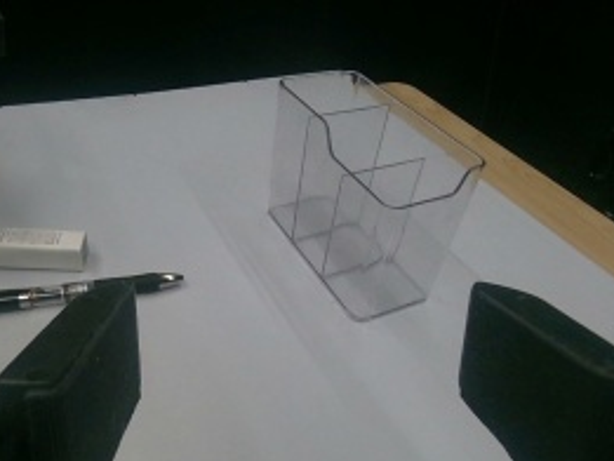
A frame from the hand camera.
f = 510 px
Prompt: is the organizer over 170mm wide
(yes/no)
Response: no

